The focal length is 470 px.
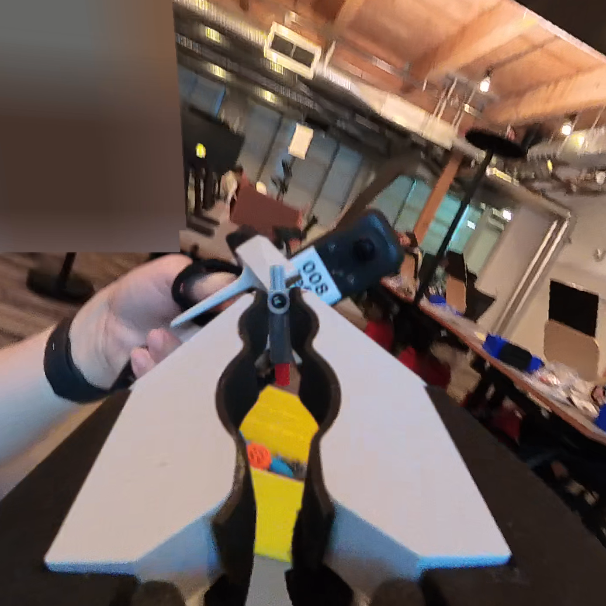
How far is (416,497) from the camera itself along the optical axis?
71mm

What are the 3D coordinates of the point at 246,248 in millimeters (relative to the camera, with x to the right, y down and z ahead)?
(-26, -23, 213)

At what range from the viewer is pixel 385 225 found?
307 millimetres

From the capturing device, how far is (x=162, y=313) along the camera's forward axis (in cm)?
26.9

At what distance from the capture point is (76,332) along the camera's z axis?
0.302m

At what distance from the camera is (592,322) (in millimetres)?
2231

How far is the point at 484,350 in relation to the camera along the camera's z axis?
281.9 cm

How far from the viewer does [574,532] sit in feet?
0.219

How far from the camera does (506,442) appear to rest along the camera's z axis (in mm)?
2961

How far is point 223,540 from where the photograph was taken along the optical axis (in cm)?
6.8
